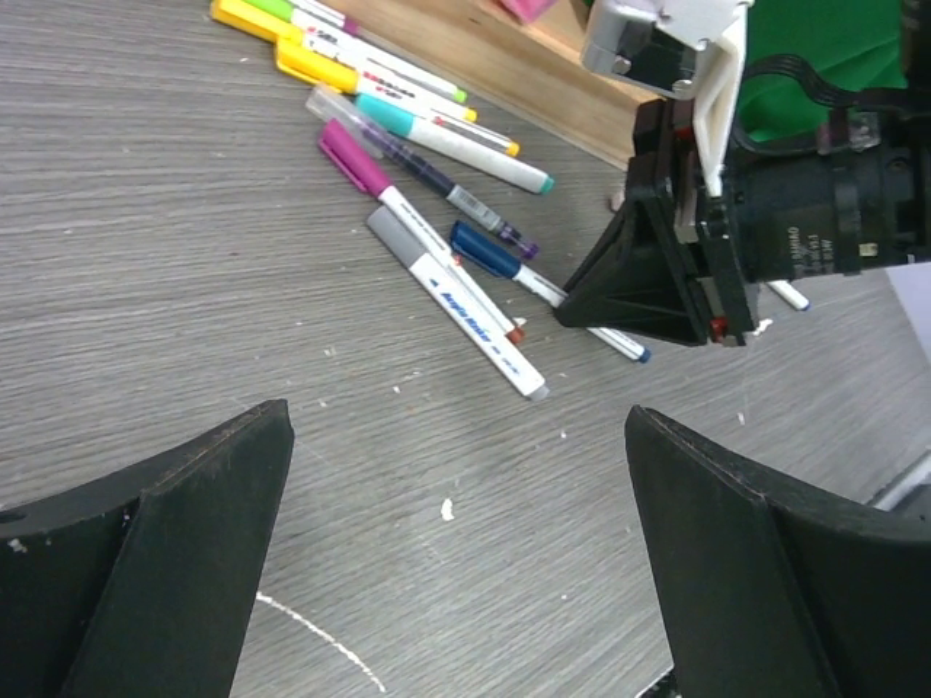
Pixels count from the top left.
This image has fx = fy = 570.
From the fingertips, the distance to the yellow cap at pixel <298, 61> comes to 8 inches.
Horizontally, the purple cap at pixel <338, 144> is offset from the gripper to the left.
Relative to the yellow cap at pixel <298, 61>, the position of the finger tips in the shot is lower.
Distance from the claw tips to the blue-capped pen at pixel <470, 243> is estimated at 6 inches.
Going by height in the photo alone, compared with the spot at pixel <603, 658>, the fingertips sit higher.
